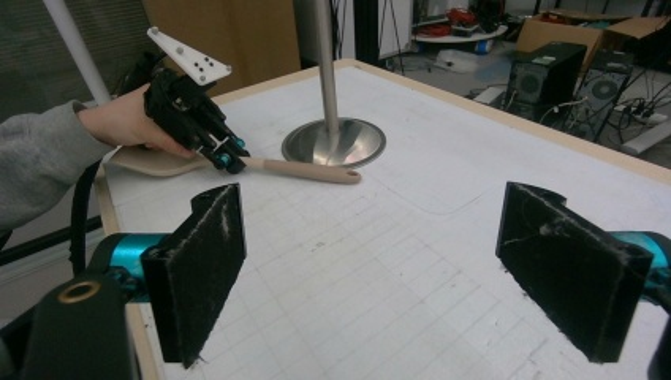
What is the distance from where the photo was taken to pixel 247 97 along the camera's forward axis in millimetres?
668

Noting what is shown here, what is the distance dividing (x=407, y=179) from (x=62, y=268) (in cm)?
149.3

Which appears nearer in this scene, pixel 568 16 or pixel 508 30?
pixel 568 16

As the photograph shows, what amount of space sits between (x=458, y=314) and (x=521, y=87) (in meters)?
1.749

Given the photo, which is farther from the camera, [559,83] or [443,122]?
[559,83]

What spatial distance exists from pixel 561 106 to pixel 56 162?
1.985 m

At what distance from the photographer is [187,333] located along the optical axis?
0.067 metres

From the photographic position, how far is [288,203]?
394 millimetres

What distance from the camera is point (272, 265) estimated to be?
1.055 ft

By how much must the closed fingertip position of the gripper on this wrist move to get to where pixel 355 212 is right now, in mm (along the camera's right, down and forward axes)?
(13, 19, 258)

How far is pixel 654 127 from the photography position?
5.035 feet

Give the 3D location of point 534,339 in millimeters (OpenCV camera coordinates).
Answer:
(143, 108, 245)

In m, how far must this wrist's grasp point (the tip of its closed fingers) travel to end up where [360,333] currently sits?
0.180

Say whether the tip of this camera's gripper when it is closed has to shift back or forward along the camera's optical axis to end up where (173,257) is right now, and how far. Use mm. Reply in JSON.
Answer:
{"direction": "back", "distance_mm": 50}

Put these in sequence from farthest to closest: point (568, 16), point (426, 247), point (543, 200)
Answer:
point (568, 16), point (426, 247), point (543, 200)

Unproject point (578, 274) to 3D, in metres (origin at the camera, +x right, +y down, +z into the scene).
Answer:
(0.050, 0.017, 0.070)

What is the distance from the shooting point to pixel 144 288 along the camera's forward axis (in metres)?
0.067

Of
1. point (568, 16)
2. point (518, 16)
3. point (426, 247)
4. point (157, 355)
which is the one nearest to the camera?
point (157, 355)

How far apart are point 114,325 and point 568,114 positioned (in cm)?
200.6

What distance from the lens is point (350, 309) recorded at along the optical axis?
0.277 meters

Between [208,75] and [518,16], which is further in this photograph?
[518,16]

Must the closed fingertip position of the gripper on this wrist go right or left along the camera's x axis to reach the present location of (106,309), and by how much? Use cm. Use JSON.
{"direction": "left", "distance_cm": 4.4}

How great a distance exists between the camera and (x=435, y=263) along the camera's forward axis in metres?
0.307

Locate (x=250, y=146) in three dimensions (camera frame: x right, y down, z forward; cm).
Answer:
(-12.5, -6.4, 51.0)

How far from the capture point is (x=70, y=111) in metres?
0.391

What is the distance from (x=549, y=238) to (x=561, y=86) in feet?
6.663
